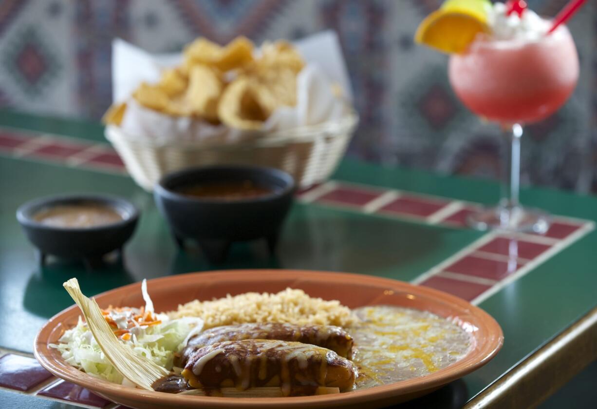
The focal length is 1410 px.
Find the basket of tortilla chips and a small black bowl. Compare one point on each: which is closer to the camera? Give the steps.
Basket of tortilla chips: at (233, 112), depth ≈ 131.0 cm
Small black bowl: at (225, 212), depth ≈ 114.9 cm
Comparison: 114.9 < 131.0
Closer: small black bowl
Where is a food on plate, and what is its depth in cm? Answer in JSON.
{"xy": [261, 344], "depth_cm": 87.6}
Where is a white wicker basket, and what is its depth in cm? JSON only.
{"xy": [259, 151], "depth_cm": 131.2}
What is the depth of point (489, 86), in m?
1.243
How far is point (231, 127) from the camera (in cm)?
130.6
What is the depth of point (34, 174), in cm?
143.5
